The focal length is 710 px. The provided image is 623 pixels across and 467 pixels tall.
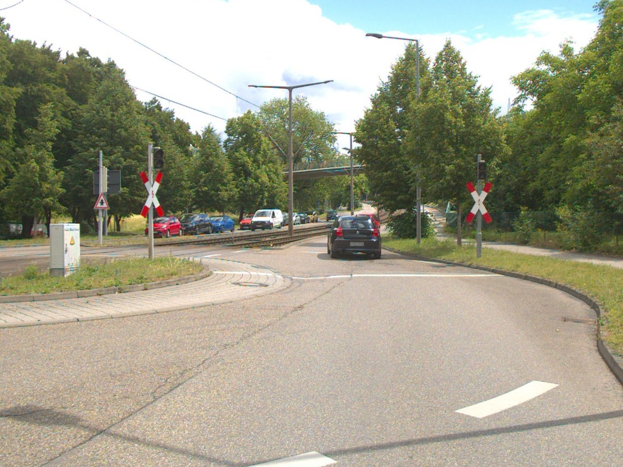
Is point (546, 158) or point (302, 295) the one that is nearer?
point (302, 295)

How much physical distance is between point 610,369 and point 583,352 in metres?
0.96

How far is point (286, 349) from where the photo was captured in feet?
26.8

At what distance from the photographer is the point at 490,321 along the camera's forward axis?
10.6 metres

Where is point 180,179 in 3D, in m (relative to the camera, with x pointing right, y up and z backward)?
(-10.87, 4.27, -58.90)

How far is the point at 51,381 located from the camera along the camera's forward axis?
253 inches

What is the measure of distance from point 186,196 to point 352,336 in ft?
172

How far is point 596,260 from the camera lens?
19.5 metres

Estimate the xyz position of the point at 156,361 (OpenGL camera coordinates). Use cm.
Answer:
(-160, -126, -734)

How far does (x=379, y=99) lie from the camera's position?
3517 cm

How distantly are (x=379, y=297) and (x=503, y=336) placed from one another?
13.8 feet

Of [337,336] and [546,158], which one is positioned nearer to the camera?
[337,336]

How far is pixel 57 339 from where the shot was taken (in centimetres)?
872

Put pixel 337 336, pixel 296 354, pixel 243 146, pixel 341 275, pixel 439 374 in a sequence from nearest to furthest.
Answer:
pixel 439 374, pixel 296 354, pixel 337 336, pixel 341 275, pixel 243 146

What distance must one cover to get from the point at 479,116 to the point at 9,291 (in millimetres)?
17965

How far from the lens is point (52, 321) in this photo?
9.72 metres

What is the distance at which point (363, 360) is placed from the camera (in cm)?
762

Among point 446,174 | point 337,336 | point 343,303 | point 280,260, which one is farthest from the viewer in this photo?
point 446,174

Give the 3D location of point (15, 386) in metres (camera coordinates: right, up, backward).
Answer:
(-2.60, -1.28, -6.31)

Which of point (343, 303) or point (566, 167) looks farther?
point (566, 167)

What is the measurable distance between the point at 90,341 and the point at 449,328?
15.7 feet

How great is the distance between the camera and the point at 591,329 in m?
9.87

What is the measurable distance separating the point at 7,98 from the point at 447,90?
1185 inches
